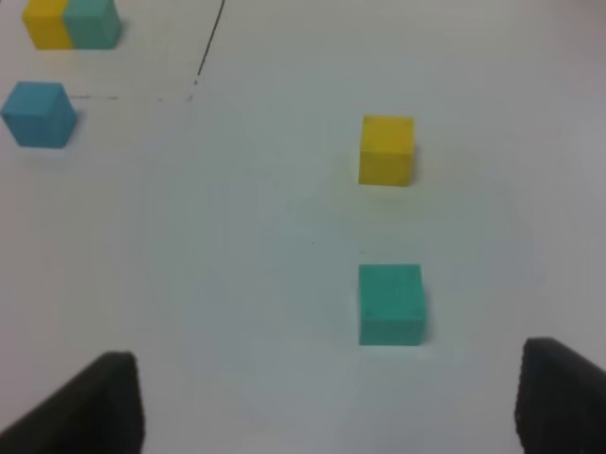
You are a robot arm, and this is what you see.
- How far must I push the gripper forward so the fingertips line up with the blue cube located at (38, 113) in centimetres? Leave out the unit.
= 38.3
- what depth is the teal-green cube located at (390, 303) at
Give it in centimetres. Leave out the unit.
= 36.0
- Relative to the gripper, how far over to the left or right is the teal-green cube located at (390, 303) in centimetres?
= right: 5.3
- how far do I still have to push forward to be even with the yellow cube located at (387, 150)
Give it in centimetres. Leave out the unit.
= 32.9
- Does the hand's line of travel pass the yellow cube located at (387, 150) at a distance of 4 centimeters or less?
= Nope.
